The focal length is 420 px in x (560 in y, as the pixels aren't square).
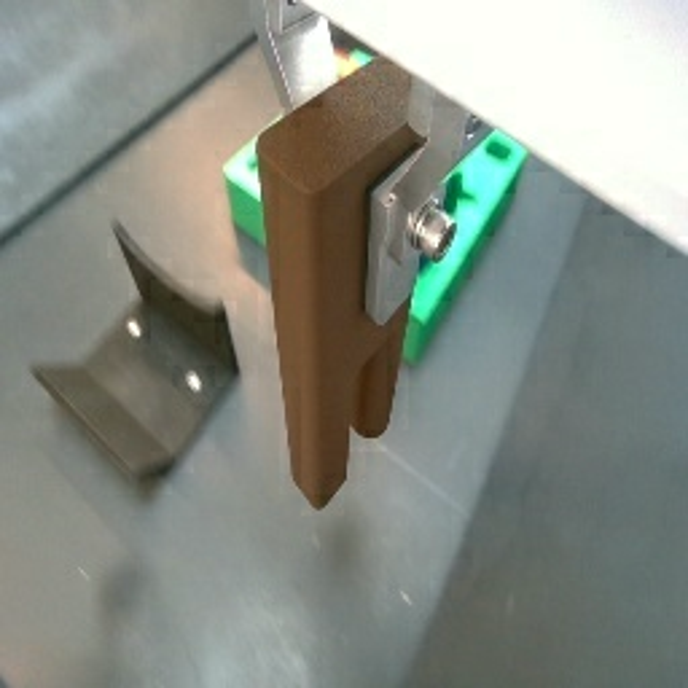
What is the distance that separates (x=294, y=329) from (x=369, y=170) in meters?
0.045

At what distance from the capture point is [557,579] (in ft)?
0.782

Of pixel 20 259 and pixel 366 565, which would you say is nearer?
pixel 366 565

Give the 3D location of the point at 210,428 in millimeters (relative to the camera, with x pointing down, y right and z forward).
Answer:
(53, -104, 347)

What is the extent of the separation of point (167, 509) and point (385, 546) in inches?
6.51

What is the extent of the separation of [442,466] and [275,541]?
0.137m

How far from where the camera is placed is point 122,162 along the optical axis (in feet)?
1.637

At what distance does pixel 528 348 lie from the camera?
388 mm

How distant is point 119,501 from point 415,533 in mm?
226

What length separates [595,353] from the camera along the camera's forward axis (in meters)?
0.325

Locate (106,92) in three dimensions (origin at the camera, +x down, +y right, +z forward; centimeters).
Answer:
(-22.7, -27.7, 50.0)

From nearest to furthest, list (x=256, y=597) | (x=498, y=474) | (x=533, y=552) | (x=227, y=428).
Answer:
(x=533, y=552) → (x=256, y=597) → (x=498, y=474) → (x=227, y=428)

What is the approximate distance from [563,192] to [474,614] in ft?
1.267

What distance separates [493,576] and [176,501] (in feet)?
0.756

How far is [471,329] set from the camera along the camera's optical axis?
396 millimetres

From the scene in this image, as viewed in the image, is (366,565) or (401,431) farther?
(401,431)

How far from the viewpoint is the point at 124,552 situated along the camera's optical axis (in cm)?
30.3

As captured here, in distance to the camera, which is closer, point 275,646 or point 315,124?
point 315,124

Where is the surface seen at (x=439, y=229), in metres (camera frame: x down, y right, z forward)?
(-0.023, 0.027, 0.111)

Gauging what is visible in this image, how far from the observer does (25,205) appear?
448mm

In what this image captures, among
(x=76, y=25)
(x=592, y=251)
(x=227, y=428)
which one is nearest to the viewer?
(x=227, y=428)

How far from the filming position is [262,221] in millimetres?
415

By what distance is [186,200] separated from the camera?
0.470 meters
